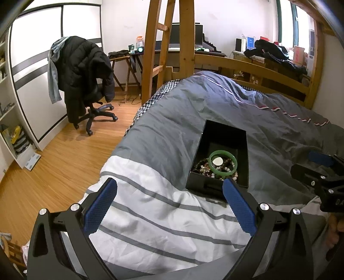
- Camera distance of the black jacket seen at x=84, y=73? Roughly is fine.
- roughly 836 mm
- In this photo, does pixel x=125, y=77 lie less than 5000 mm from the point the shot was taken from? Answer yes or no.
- yes
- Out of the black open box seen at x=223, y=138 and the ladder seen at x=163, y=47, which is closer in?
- the black open box
